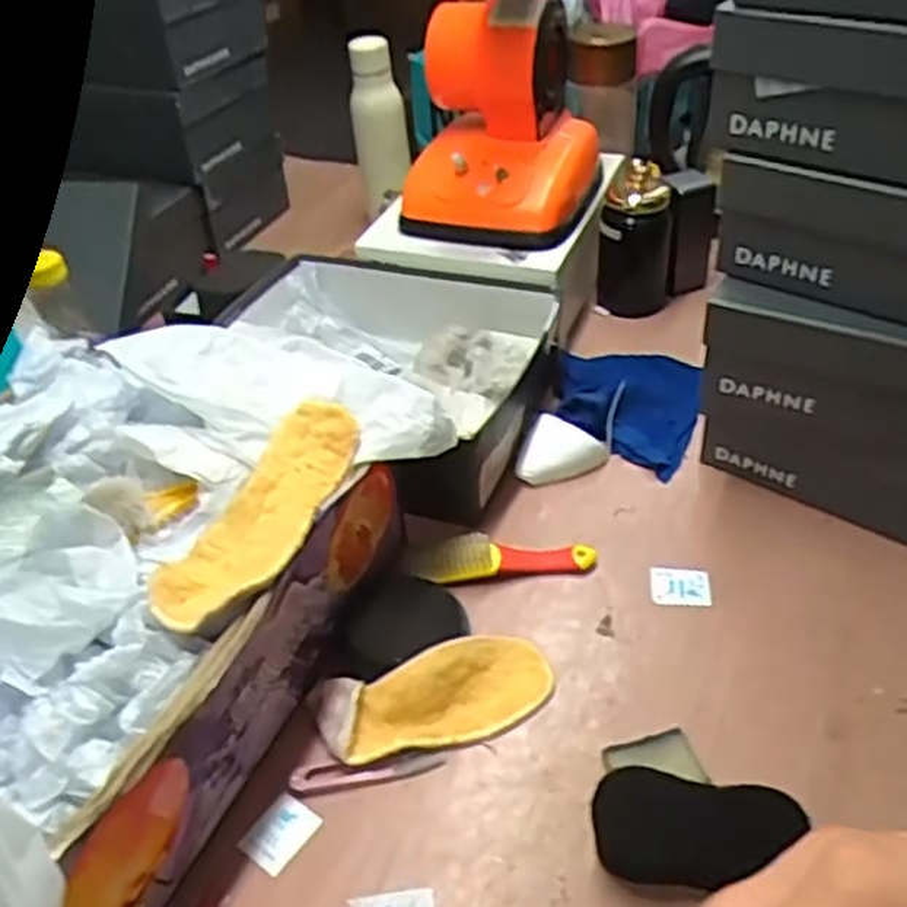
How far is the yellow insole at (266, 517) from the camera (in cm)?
60.2
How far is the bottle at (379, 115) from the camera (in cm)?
112.7
